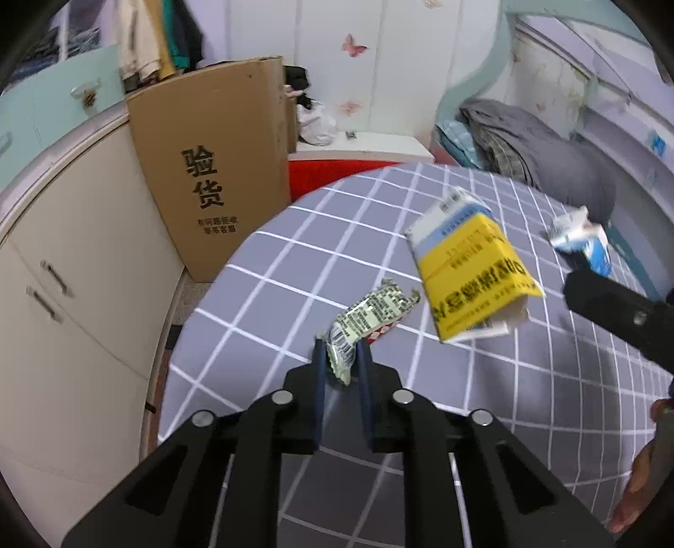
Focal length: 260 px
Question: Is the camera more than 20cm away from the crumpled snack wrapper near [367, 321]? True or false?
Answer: false

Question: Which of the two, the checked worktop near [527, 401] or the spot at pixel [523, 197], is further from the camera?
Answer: the spot at pixel [523, 197]

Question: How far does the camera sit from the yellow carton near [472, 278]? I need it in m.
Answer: ~0.128m

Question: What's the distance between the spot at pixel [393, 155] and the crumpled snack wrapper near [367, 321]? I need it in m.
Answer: ~1.128m

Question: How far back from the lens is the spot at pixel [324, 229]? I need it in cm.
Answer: ~19.3cm

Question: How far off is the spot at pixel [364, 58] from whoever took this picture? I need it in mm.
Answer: ~917mm

